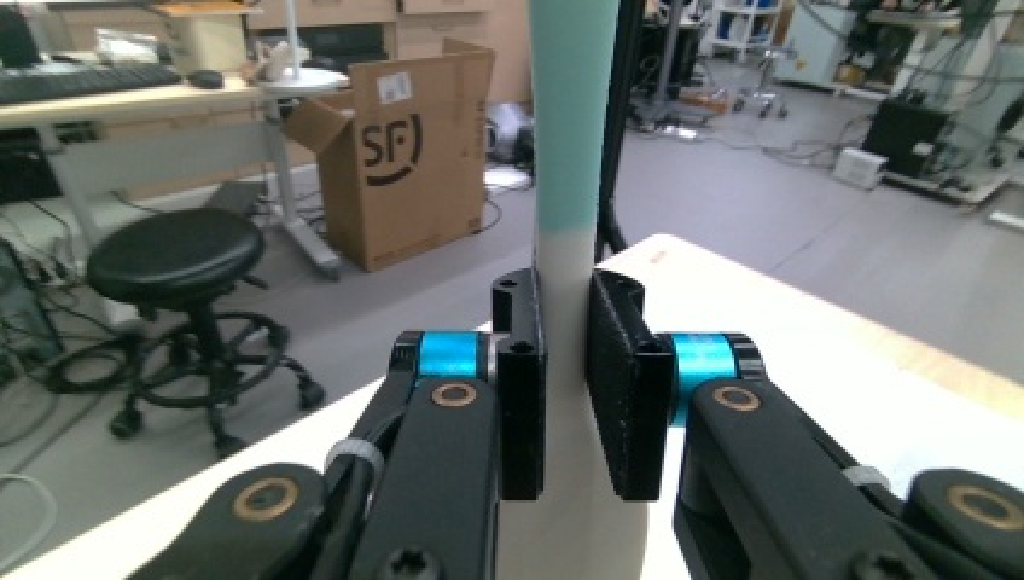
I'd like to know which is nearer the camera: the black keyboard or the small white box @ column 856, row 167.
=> black keyboard
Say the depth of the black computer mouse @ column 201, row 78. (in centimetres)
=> 127.6
